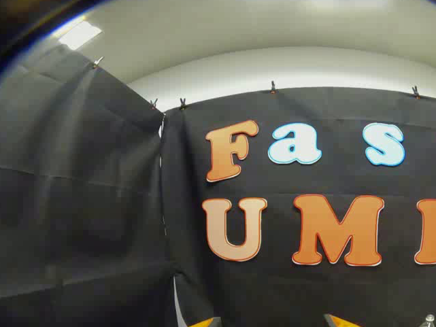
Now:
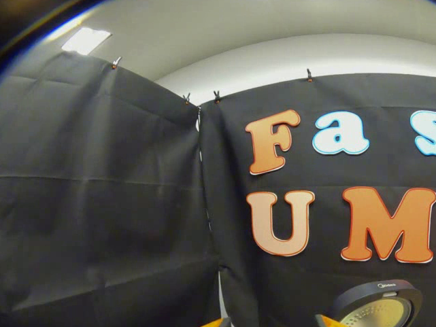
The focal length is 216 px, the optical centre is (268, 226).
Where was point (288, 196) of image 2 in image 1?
[242, 202]
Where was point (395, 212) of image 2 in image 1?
[344, 218]
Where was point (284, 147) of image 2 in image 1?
[241, 155]
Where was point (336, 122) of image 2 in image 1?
[292, 133]
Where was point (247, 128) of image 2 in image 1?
[208, 136]
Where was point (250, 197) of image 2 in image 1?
[206, 203]
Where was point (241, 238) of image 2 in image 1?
[196, 243]
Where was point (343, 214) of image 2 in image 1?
[294, 220]
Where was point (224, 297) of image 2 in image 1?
[179, 301]
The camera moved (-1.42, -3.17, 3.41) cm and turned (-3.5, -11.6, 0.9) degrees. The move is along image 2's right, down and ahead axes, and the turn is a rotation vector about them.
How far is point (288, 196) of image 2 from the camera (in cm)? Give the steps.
Match in image 1: (242, 202)
Lens distortion: too large to triangulate
Depth by eye ≈ 91.5 cm
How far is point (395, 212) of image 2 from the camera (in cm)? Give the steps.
Match in image 1: (344, 218)
Lens distortion: too large to triangulate
Depth by eye ≈ 70.8 cm
